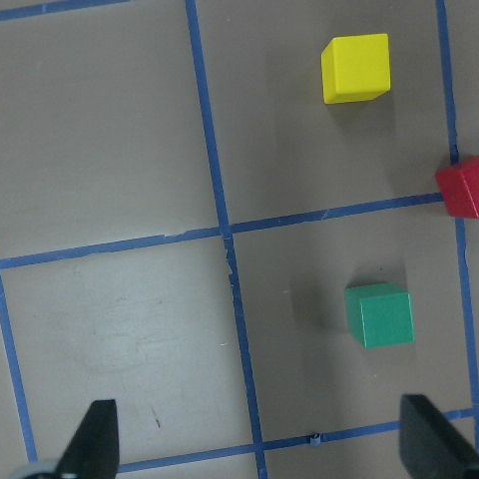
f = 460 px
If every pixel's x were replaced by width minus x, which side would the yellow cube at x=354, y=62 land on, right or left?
left
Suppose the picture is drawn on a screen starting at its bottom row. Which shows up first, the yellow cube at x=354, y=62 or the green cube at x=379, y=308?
the green cube
